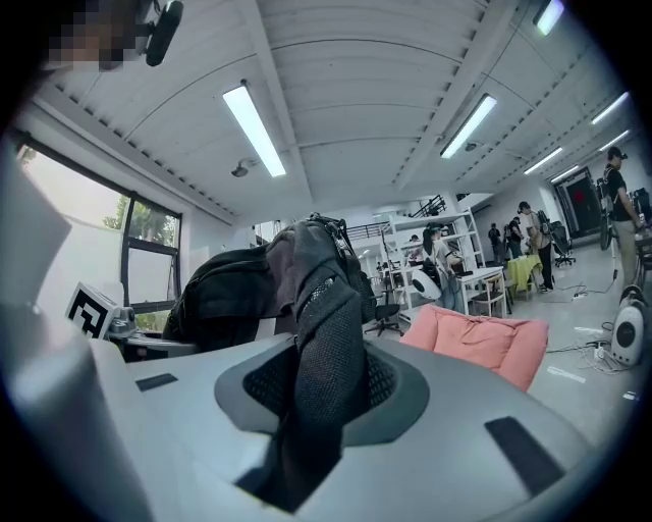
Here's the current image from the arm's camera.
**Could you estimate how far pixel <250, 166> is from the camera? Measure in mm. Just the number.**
1927

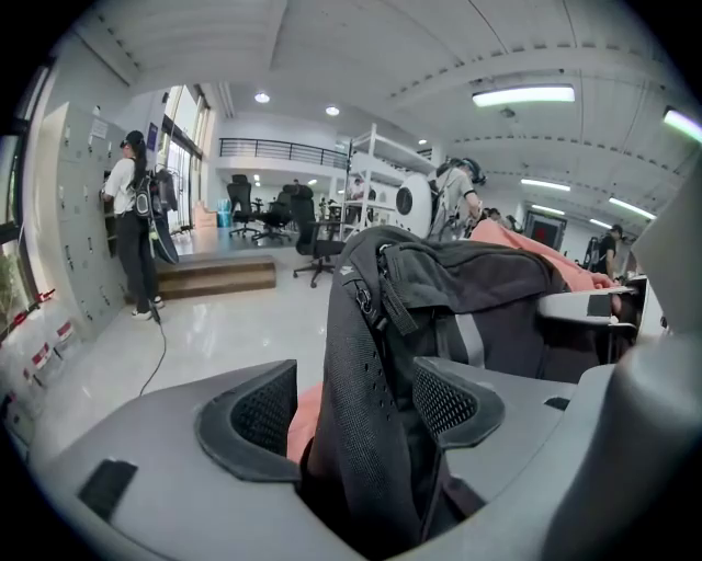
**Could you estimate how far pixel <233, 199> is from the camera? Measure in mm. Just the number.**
2507

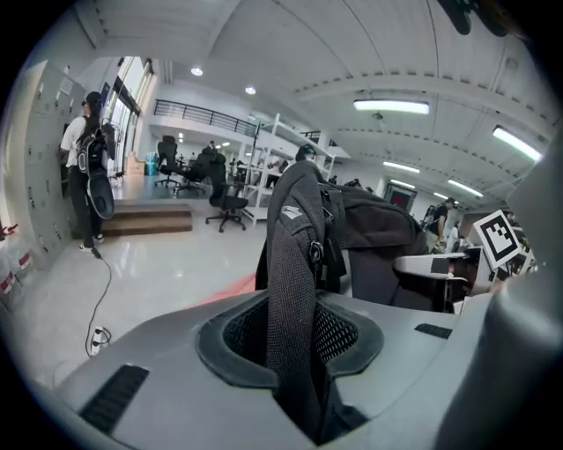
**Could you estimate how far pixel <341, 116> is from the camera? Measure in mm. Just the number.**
2551

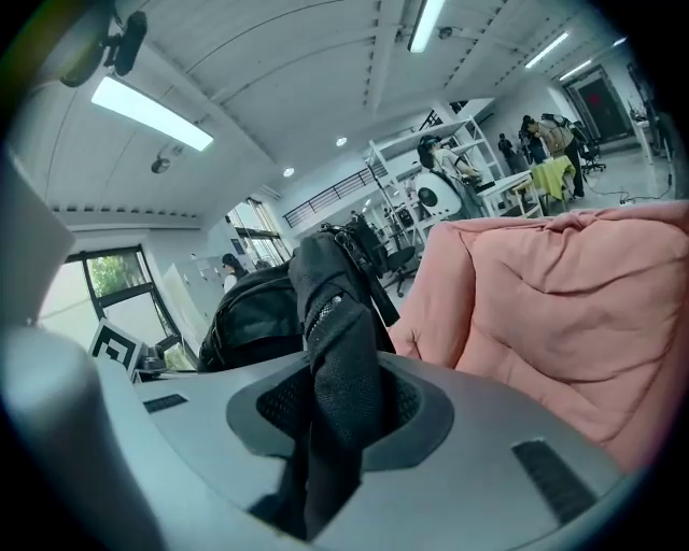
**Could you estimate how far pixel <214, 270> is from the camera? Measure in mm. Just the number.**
2079

